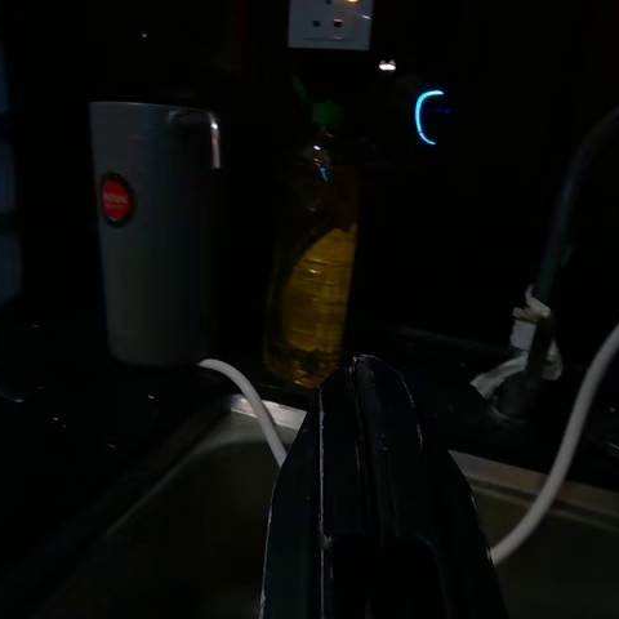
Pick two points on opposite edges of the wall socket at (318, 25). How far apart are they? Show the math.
Actual size: about 7.5 cm
Edge pixels: (289, 25), (370, 25)
Size in pixels = 370 - 289 = 81 px
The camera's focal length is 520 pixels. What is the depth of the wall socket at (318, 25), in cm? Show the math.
Depth = focal length * actual size / size in pixels = 520 * 7.5 / 81 = 48.1 cm
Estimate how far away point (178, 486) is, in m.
0.389
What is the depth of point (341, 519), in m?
0.066
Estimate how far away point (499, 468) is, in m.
0.414
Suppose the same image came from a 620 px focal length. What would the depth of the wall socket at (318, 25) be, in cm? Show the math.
Depth = focal length * actual size / size in pixels = 620 * 7.5 / 81 = 57.4 cm
